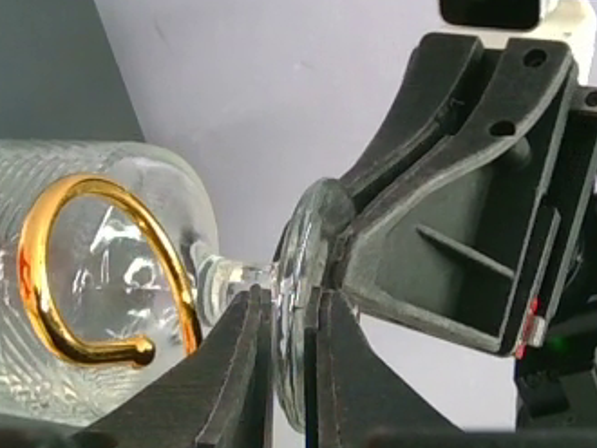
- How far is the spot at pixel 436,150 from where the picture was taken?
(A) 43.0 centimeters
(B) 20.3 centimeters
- (B)
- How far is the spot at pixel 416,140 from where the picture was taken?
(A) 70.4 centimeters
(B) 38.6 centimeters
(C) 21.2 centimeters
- (C)
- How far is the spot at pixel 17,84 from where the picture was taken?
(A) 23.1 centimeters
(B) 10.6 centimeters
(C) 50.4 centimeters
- (C)
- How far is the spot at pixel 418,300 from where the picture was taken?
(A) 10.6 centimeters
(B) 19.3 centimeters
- (B)
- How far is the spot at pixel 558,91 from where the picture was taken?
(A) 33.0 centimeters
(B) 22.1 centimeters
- (B)
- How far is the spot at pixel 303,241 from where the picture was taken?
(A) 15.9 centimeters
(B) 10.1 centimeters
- (A)
